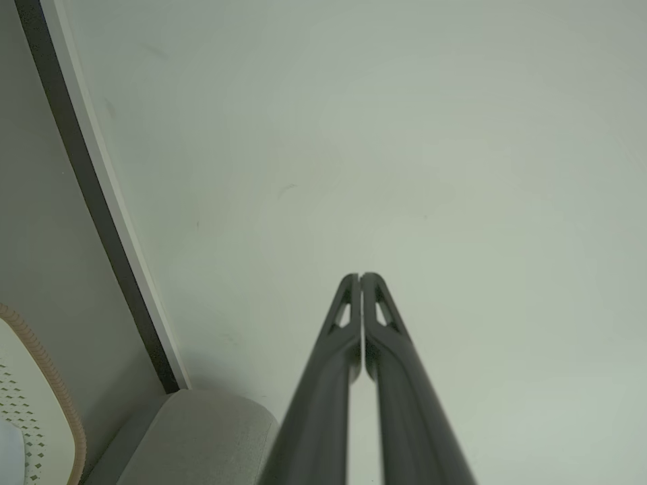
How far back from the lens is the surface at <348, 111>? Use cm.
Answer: About 51.5 cm.
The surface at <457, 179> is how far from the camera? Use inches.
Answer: Looks like 21.4 in.
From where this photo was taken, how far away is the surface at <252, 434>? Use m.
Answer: Estimated at 0.634 m.
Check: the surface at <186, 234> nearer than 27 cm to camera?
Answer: no
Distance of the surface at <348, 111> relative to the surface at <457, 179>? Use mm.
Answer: It's about 213 mm.
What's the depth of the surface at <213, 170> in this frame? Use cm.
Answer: Its depth is about 58.6 cm.
